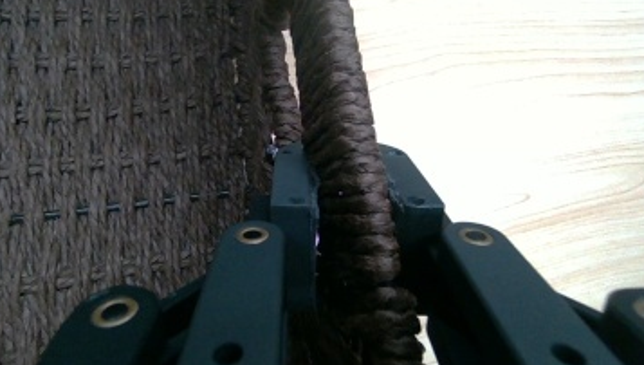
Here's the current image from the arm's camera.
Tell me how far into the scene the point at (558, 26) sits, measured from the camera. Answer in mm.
approx. 269 millimeters

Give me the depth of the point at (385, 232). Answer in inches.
approx. 3.2 inches

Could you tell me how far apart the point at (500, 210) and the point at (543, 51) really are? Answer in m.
approx. 0.117 meters

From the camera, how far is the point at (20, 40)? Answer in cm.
approx. 15.9 centimeters

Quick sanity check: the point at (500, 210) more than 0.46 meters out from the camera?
no

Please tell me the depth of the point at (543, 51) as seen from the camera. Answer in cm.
approx. 26.0 centimeters

